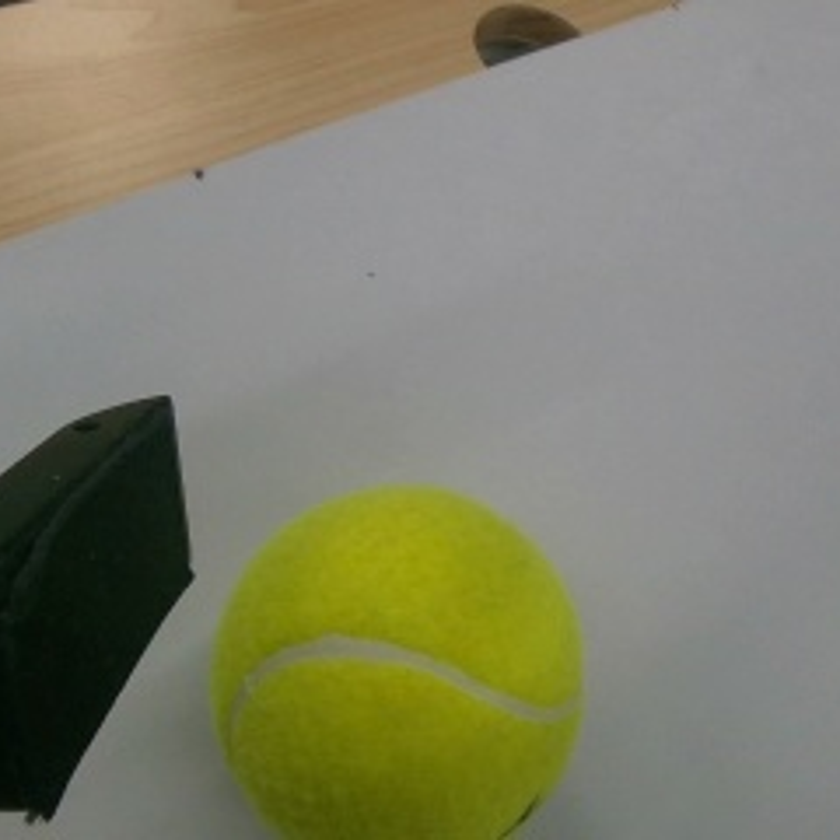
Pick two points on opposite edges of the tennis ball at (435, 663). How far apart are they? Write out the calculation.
Physical size ≈ 6.0 cm
Edges: (215, 663), (579, 663)
Apparent size = 579 - 215 = 364 px
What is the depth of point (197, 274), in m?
0.202
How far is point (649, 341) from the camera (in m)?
0.225
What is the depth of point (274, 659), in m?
0.116
